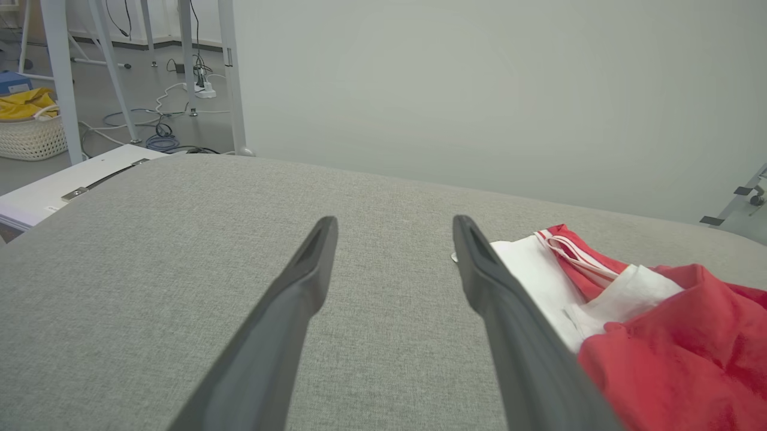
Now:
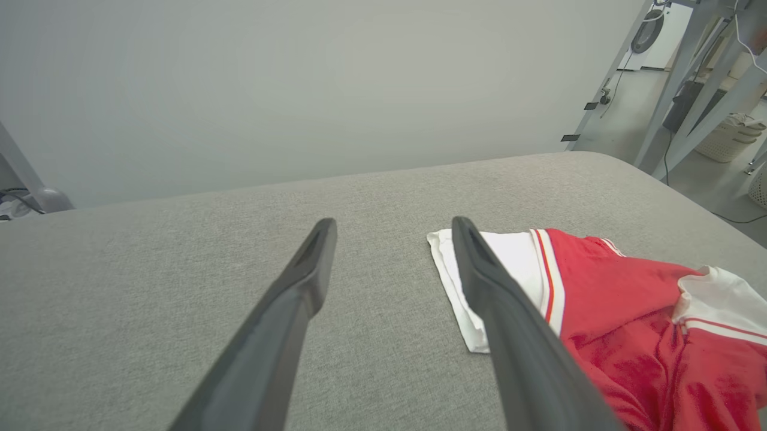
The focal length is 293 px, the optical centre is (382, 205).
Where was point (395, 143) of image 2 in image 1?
[519, 179]
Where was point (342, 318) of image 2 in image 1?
hidden
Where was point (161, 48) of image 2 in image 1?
[362, 64]
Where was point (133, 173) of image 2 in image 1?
[305, 152]
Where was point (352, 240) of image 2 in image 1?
[493, 231]
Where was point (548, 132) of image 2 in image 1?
[687, 208]
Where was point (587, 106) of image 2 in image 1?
[738, 190]
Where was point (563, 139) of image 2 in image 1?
[703, 220]
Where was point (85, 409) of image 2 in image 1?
hidden
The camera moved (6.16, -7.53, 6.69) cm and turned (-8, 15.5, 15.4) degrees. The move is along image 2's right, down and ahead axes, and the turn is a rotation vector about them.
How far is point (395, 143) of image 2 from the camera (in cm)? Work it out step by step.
Match in image 1: (519, 179)
Lens distortion: small
With the camera's turn undone = (519, 179) rotated by (8, -15.5, -15.4) degrees = (418, 117)
Disparity in y = 117 - 143 = -26 px
Pixels from centre = 117 - 205 = -88 px
Depth = (focal length · move down - pixels from centre · move ahead) / disparity = (293 · (-7.53) - (-88) · 6.69) / (-26) = (-2206.29 - (-588.72)) / (-26) = -1617.57 / (-26) = 62.2 cm
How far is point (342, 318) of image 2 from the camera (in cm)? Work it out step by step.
Match in image 1: hidden, so can't triangulate
Depth by eye ≈ 22.6 cm
